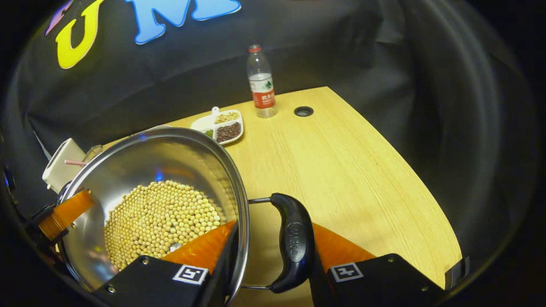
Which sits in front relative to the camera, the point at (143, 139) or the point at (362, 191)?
That would be the point at (143, 139).

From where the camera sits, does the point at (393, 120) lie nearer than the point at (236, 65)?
No.

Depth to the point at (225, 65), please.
The point at (225, 65) sits about 48.8 centimetres away.

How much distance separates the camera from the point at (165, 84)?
The point at (165, 84) sits about 48.2 centimetres away.

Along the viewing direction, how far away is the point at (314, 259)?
It's 8.5 centimetres away.

